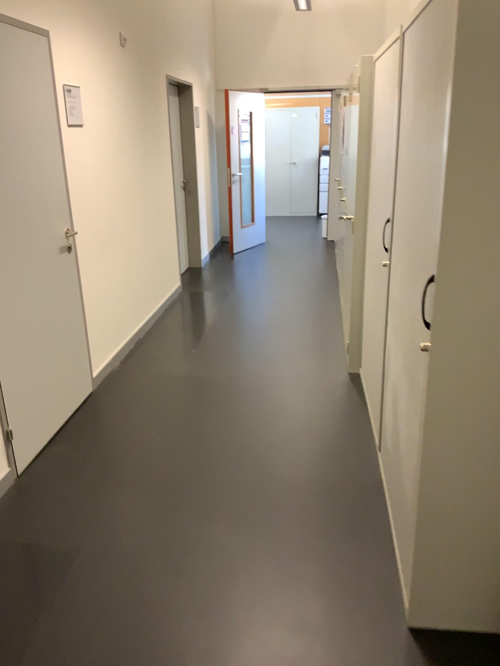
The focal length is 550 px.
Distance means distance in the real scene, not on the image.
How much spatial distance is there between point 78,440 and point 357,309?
6.35ft

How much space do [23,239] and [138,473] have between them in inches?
49.0

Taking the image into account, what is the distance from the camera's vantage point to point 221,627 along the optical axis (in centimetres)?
180

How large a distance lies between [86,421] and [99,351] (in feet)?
2.29

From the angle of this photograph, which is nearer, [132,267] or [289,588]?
[289,588]

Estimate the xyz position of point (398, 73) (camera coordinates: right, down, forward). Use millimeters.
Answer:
(592, -1002, 2193)

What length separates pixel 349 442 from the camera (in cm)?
284

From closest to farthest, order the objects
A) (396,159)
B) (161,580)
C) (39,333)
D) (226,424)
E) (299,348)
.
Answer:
(161,580) → (396,159) → (39,333) → (226,424) → (299,348)

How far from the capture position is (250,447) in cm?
282

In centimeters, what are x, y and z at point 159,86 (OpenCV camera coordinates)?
(-78, -207, 478)

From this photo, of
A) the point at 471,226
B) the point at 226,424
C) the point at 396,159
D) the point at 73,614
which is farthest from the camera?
the point at 226,424

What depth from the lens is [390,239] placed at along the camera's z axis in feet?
7.52

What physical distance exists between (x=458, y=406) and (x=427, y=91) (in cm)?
86

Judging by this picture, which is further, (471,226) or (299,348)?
(299,348)

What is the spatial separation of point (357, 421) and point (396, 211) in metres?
1.62

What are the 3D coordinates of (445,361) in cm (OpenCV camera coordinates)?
(53, 10, 149)

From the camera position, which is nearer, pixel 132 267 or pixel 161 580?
pixel 161 580

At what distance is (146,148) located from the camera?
4.50 metres

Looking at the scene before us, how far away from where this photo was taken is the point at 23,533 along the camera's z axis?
7.34 ft

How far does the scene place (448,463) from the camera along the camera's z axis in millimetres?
1595

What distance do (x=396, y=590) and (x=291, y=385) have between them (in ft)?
5.50

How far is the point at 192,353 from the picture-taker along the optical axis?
4.01 metres

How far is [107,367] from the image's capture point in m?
3.80
